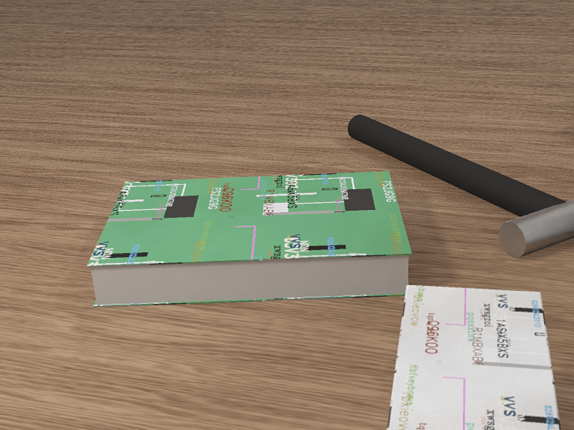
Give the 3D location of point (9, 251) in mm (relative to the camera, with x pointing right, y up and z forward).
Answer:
(-213, -28, 661)

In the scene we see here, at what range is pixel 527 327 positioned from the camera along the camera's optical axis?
1.294ft

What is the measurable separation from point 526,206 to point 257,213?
0.670 feet

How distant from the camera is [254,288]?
22.56 inches

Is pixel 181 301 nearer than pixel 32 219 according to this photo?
Yes

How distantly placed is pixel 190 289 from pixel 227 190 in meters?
0.119

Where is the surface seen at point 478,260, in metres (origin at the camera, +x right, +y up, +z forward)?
(0.136, -0.032, 0.614)

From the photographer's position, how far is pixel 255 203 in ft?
2.117

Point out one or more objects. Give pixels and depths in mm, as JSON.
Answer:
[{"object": "book", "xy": [252, 241], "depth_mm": 587}]

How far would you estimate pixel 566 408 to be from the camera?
18.06 inches

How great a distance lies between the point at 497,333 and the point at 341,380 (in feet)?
0.410

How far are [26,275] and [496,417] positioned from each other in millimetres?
396

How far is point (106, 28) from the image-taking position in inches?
54.59

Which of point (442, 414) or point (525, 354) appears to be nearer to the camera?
point (442, 414)

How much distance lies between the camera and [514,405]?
1.127 ft

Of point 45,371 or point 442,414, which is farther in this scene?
point 45,371

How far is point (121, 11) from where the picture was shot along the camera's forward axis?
150.6 cm

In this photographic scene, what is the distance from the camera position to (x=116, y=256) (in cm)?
57.5
